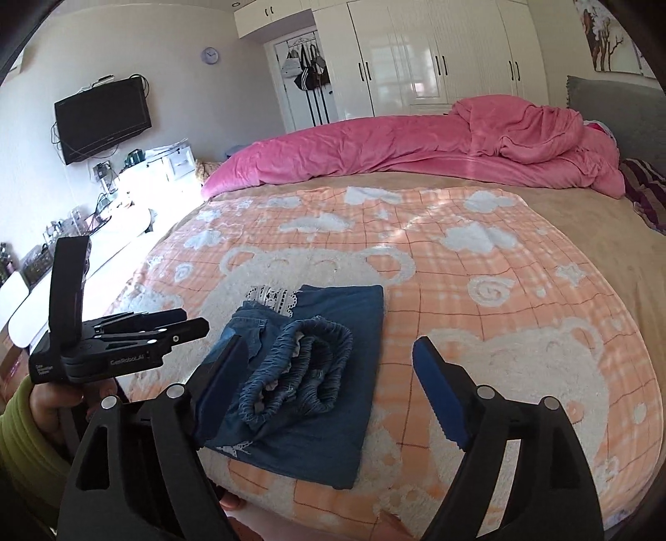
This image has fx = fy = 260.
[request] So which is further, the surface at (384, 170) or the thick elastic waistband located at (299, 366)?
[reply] the surface at (384, 170)
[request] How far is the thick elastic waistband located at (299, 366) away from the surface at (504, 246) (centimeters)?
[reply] 36.8 cm
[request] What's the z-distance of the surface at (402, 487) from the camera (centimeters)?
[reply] 14.3 cm
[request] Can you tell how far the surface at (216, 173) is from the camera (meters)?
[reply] 1.082 m
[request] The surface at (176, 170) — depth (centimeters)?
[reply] 144.6 cm
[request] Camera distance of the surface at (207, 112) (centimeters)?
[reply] 191.3 cm
